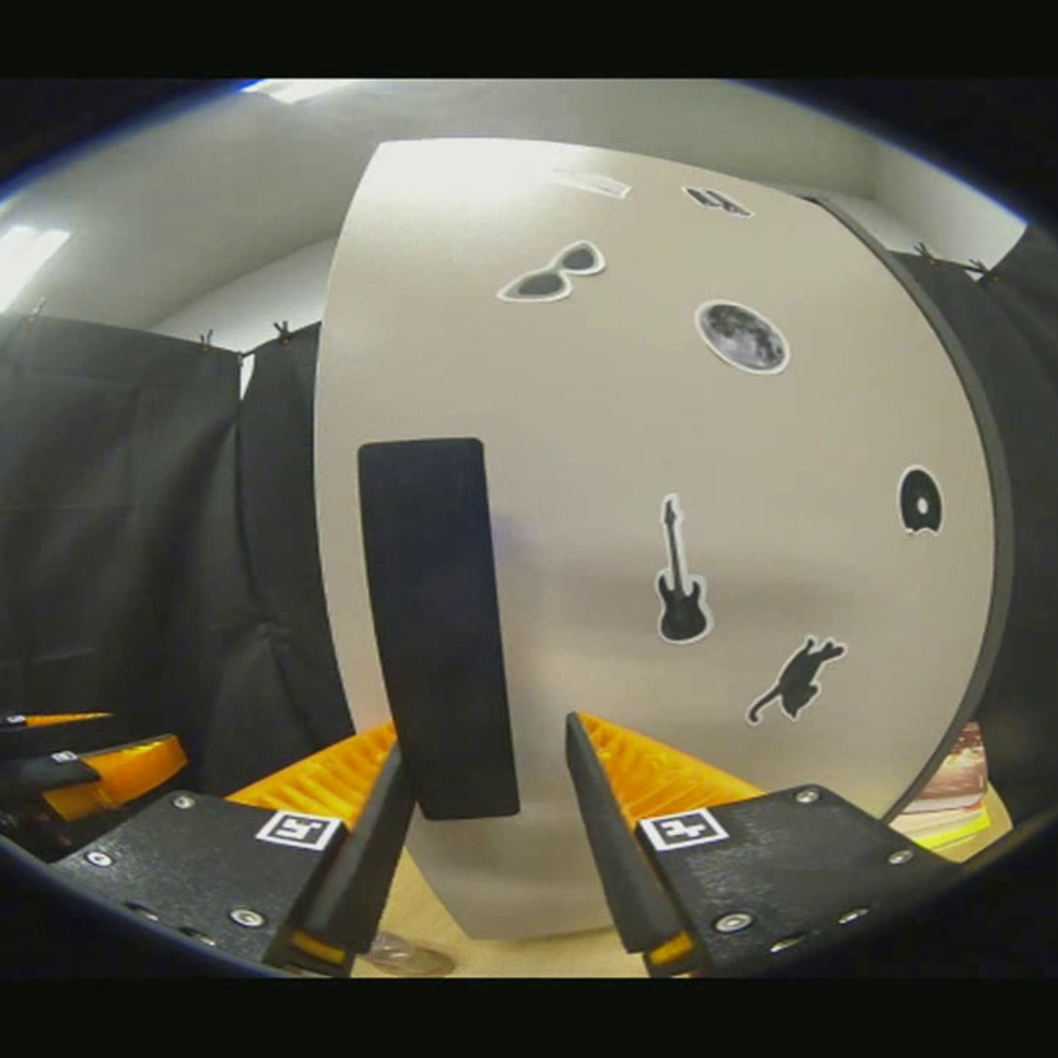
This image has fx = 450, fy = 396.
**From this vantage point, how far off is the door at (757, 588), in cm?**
The door at (757, 588) appears at a camera distance of 14.5 centimeters.

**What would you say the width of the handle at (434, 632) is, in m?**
The width across the handle at (434, 632) works out to 0.035 meters.

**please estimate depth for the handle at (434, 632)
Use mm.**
The handle at (434, 632) appears at a camera distance of 125 millimeters.

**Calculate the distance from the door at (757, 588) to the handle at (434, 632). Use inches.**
The door at (757, 588) and the handle at (434, 632) sit about 4.7 inches from each other.

